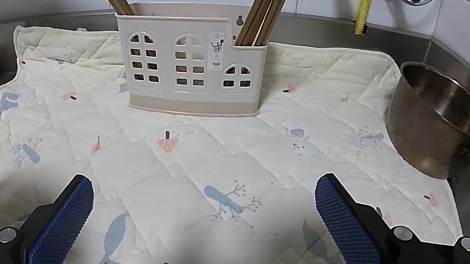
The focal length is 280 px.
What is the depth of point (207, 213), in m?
0.26
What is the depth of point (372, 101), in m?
0.41
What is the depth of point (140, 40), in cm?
34.0
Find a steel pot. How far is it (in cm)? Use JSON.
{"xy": [423, 101], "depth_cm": 25.1}
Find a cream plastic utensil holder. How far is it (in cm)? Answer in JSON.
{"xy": [181, 59], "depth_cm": 34.6}
